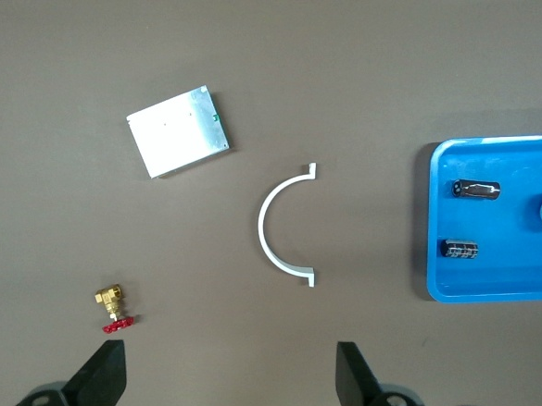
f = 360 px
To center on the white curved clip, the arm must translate right.
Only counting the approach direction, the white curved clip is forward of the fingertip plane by 41.8 cm.
